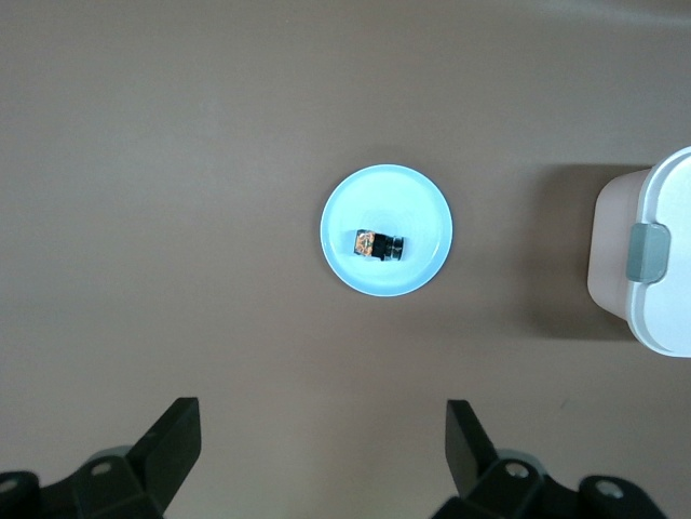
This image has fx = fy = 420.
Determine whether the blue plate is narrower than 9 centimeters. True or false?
False.

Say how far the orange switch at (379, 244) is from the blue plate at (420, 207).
~8.4 centimeters.

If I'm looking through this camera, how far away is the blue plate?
~59.8 centimeters.

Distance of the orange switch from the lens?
~57.8 centimeters.

